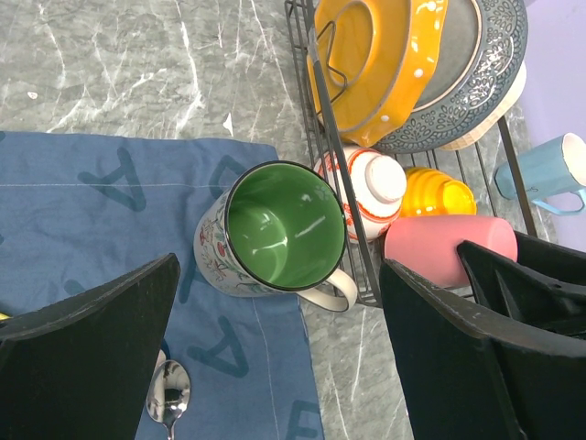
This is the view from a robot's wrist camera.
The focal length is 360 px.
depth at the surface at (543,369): 52 millimeters.
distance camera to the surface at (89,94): 331 millimeters.
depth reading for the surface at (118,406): 101 millimeters.
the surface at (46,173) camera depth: 297 millimeters.
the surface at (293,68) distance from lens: 450 millimeters.
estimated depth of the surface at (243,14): 433 millimeters.
